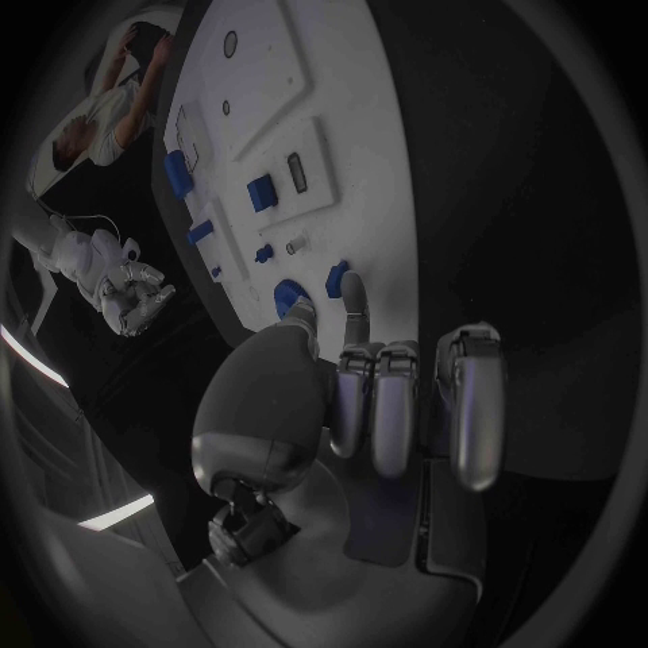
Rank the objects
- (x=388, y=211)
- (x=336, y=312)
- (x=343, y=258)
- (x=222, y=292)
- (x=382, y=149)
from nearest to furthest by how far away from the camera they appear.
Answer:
(x=382, y=149), (x=388, y=211), (x=343, y=258), (x=336, y=312), (x=222, y=292)

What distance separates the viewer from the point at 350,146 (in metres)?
0.096

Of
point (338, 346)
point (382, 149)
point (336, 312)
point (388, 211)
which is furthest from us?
point (338, 346)

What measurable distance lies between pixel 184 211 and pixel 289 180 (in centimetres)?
36.0

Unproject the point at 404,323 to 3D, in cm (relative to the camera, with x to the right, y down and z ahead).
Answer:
(6.6, -0.1, 14.7)

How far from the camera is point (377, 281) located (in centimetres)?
14.2

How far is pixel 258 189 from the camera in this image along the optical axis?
0.129 metres

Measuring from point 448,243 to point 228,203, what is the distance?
242 millimetres

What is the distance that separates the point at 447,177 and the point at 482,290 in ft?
0.213

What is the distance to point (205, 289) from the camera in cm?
47.8

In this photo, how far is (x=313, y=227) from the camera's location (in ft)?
0.490

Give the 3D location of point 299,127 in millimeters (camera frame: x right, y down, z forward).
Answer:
(-19, -108, 97)

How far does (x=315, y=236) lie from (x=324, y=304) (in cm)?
6.2

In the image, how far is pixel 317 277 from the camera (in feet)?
0.589

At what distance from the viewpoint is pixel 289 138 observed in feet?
0.345

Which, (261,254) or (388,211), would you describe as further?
(261,254)

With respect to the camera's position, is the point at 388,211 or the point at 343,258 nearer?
the point at 388,211

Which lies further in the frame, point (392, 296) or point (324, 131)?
point (392, 296)

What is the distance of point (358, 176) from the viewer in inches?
4.14

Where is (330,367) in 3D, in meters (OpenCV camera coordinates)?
(0.005, 0.050, 0.262)

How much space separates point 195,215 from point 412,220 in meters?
0.365

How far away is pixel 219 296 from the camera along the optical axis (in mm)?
422

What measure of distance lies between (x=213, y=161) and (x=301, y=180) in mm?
154
